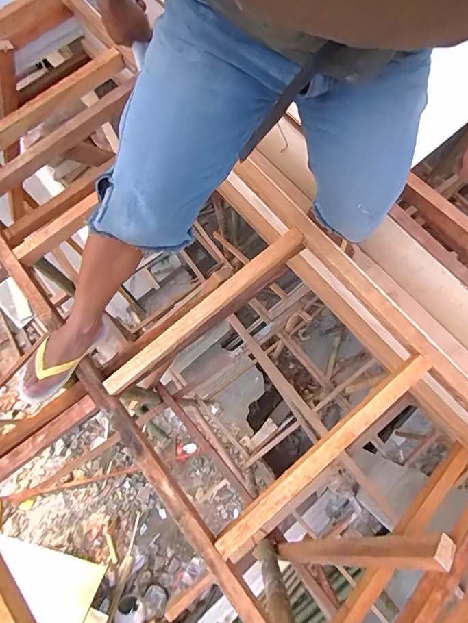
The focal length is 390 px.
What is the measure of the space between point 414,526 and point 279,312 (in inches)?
48.58

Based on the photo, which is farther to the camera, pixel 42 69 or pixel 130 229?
pixel 42 69

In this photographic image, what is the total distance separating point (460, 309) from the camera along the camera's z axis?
1.062m

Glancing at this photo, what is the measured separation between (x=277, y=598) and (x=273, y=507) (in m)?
0.689

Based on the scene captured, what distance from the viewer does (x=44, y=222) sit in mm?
1401

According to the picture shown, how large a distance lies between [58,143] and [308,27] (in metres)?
1.137

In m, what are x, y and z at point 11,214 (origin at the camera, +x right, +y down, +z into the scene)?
(-1.134, -0.503, 1.969)

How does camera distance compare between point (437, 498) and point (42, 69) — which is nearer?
point (437, 498)

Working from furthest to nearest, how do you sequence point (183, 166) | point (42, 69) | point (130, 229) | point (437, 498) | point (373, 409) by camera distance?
point (42, 69) → point (437, 498) → point (373, 409) → point (130, 229) → point (183, 166)

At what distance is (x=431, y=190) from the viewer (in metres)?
0.961

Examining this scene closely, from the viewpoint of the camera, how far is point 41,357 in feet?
2.930

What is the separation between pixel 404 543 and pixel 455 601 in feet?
0.662

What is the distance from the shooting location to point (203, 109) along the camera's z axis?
51.4cm

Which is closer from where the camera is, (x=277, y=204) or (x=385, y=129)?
(x=385, y=129)

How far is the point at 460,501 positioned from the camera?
3.458ft

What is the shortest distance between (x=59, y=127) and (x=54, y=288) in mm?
1127

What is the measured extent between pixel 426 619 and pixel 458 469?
41.3 cm

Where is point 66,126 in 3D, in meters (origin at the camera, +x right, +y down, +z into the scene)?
(-0.522, -0.582, 1.174)

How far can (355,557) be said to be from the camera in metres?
1.113

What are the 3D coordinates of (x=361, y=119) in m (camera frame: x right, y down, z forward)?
(0.199, -0.301, 0.575)

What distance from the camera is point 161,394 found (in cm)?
201.6

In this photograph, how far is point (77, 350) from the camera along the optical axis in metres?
0.903

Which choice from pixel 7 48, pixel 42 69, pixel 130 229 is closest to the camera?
pixel 130 229
